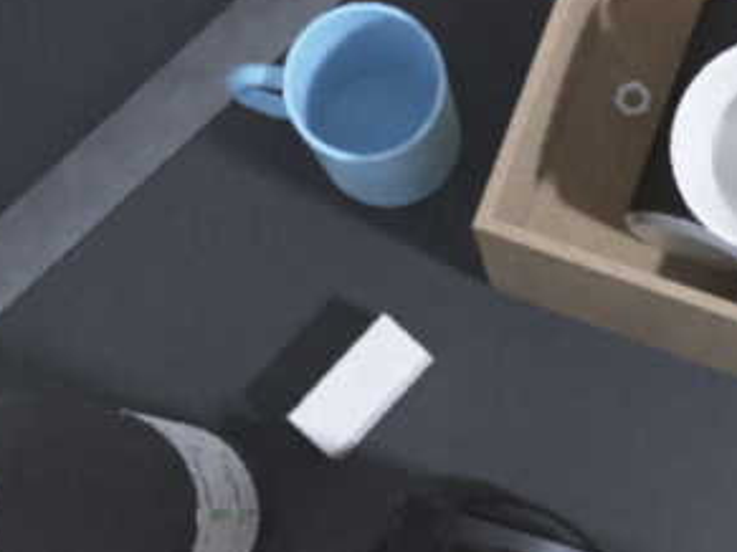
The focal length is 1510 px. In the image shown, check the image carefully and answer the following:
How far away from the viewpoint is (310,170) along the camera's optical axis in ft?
2.571

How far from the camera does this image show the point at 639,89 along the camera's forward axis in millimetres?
757

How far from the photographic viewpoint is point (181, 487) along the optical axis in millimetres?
585

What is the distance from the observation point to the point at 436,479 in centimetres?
75.1

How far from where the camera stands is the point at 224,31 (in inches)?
60.67

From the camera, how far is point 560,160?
2.509ft

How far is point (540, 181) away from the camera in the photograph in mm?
748

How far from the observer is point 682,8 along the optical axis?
0.769 m

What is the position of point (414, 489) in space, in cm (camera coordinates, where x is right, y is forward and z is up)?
(2.3, 75.2, -10.7)
